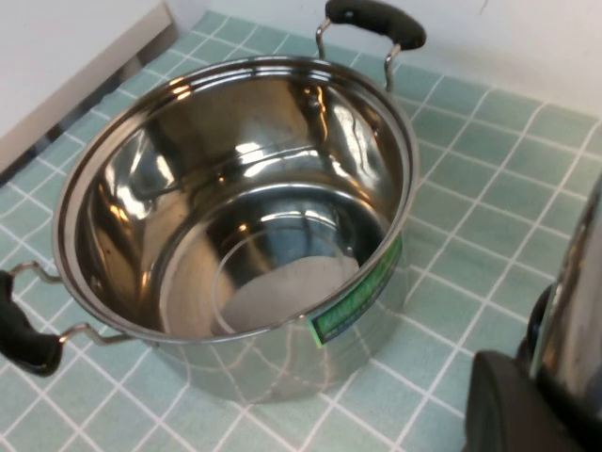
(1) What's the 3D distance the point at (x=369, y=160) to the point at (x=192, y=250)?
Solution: about 16.9 centimeters
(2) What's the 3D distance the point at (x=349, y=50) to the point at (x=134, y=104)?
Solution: about 26.7 centimeters
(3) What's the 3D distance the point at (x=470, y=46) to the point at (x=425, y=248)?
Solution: about 20.9 centimeters
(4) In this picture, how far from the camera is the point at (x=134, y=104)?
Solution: about 42.3 centimeters
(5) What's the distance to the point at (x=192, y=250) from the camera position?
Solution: about 48.4 centimeters
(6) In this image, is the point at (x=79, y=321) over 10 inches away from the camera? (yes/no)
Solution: yes
